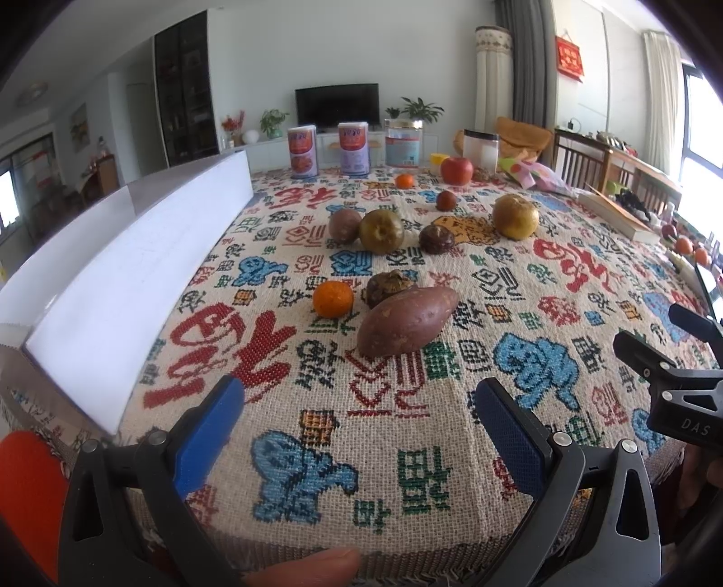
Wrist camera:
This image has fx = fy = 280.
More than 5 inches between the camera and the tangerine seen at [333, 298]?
Yes
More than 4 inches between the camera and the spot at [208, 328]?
Yes
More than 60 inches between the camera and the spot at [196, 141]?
Yes
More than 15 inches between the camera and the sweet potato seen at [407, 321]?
No
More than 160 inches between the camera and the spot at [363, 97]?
No
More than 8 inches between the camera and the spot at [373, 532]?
No
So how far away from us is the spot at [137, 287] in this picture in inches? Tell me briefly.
Looks like 7.2 inches.
